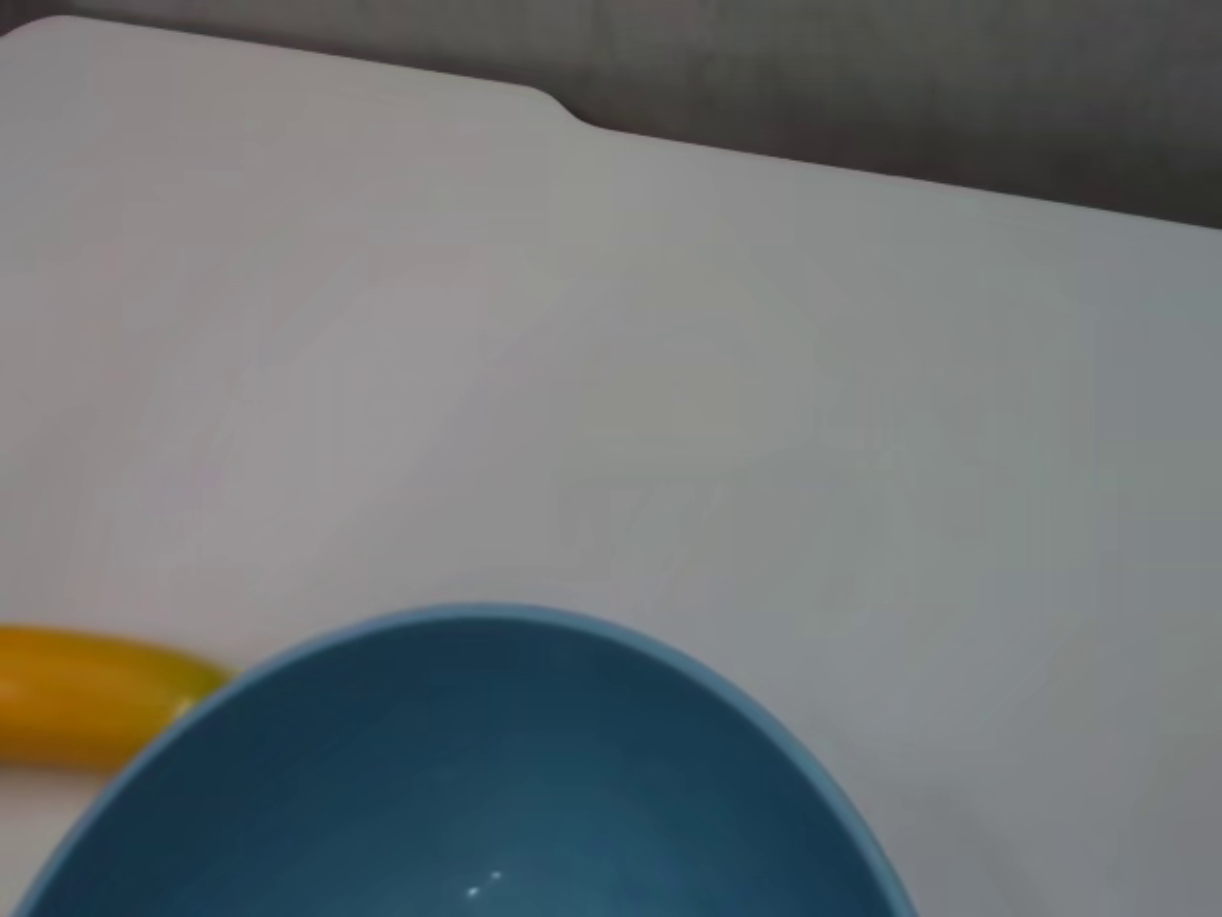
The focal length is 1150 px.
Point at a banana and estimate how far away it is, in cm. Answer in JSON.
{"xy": [88, 692], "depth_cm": 32.4}
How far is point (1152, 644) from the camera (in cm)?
33.0
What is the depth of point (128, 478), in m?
0.435
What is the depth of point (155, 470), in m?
0.436
